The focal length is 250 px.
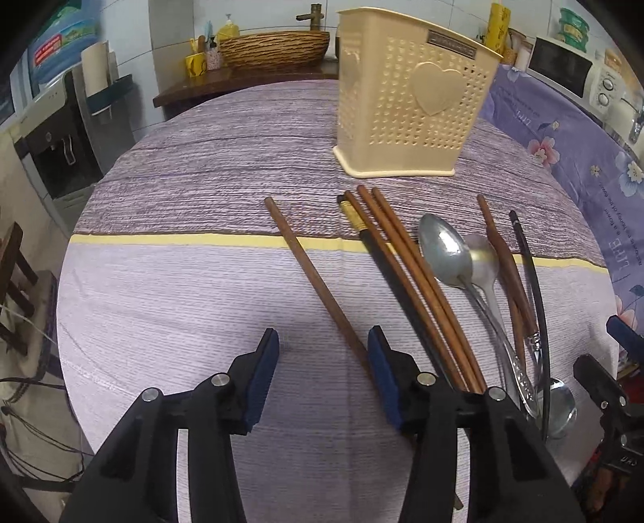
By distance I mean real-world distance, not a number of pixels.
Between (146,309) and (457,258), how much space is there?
0.21 meters

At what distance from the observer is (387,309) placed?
143 millimetres

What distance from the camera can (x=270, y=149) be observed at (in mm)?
244

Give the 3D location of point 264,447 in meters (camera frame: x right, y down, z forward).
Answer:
(-0.029, 0.087, 0.096)

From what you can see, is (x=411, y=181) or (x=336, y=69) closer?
(x=411, y=181)

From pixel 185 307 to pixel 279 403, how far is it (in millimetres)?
82

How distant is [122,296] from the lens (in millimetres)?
135

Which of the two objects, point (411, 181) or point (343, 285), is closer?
point (343, 285)

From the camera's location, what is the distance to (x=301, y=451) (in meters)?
0.10

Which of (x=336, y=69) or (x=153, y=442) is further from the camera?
(x=336, y=69)

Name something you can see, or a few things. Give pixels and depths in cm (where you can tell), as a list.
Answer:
- water dispenser (61,153)
- cream perforated utensil holder (411,101): 15.8 cm
- woven basket (273,48)
- striped lilac tablecloth (180,302): 13.7 cm

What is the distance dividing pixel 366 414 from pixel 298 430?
0.116 ft

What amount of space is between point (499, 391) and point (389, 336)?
0.248 ft

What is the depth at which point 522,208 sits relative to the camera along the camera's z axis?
221 mm

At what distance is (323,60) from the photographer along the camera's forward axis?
0.71m

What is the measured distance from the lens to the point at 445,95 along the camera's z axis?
0.499ft

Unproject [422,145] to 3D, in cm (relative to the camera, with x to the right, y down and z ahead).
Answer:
(9.4, -11.8, 20.0)

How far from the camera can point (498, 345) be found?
4.94 inches
